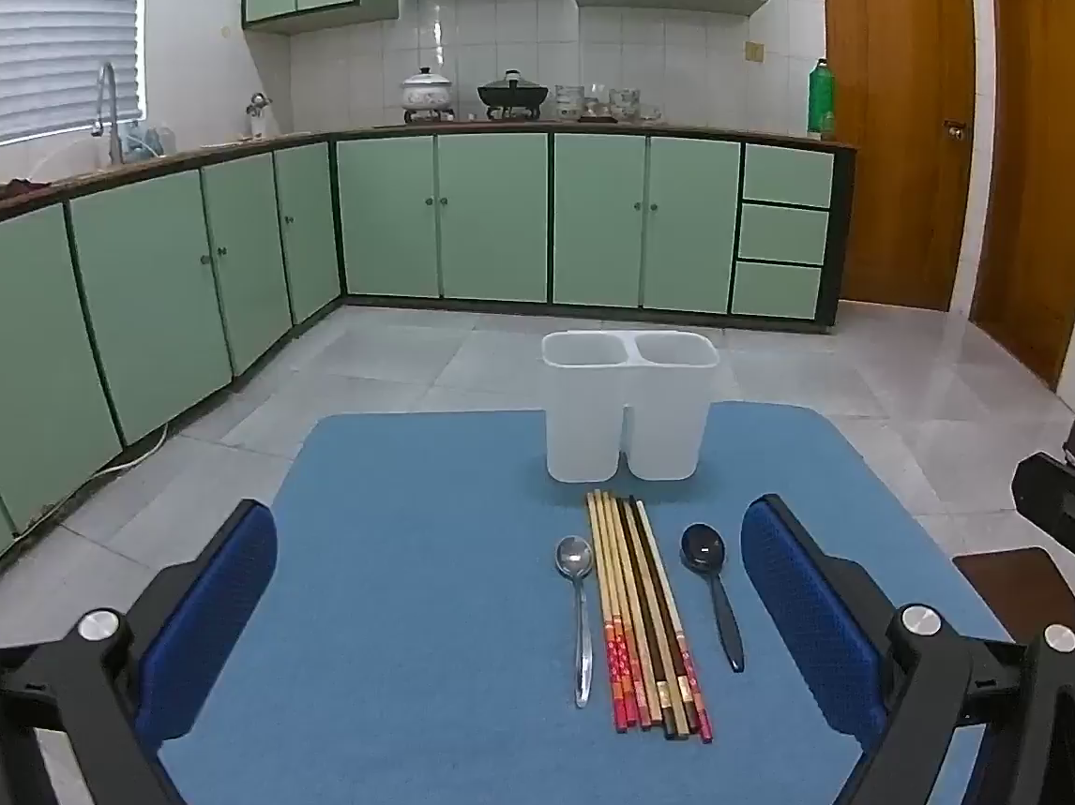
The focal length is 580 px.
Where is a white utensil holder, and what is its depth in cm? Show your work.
Location: (621, 390)
Edges: (546, 407), (710, 403)
Span in pixels = √((710 − 546)² + (407 − 403)²) = 164 px
Real span ≈ 14.1 cm
Depth = focal length × real span ÷ span in pixels = 580 × 14.1 ÷ 164 = 49.9 cm
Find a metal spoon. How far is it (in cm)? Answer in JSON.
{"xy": [574, 555], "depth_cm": 40.7}
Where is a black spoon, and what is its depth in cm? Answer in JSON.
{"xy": [699, 542], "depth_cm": 40.1}
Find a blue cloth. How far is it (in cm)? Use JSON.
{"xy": [392, 749], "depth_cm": 26.3}
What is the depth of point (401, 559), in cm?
41.7
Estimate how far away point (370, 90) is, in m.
2.61
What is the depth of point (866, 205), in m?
2.29
